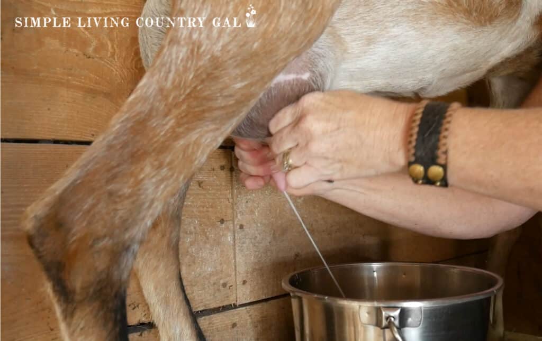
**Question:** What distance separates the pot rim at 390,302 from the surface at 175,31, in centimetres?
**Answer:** 31.0 cm

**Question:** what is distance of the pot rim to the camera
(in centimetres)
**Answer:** 74.6 cm

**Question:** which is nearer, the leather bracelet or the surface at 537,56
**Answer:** the leather bracelet

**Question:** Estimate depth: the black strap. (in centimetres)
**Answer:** 67.0 cm

